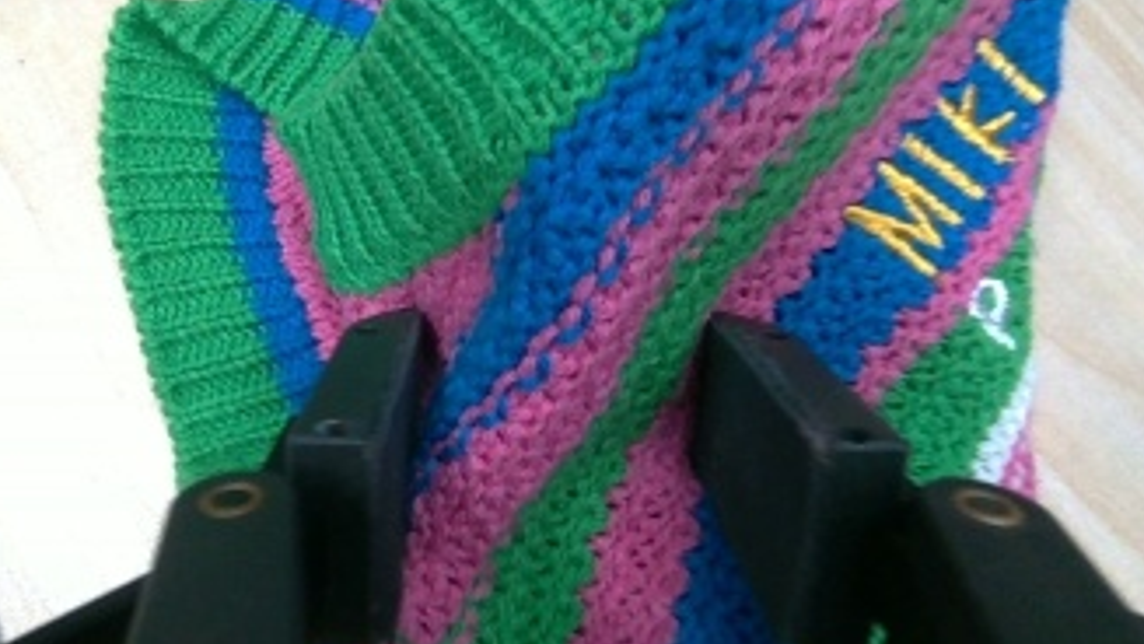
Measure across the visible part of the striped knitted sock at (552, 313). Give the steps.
Physical size ≈ 12.3 cm
Edges: (138, 313), (1026, 313)
Apparent size = 1026 - 138 = 888 px
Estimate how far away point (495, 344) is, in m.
0.08
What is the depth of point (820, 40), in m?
0.07
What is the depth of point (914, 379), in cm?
9.4
